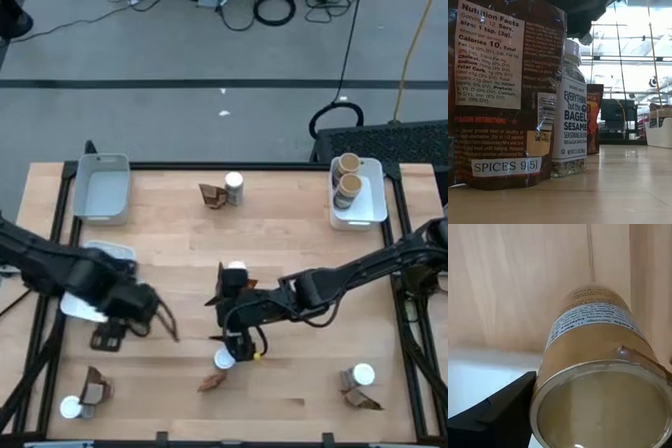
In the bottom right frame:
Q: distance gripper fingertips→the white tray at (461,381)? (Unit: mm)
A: 246 mm
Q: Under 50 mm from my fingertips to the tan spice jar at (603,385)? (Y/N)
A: Y
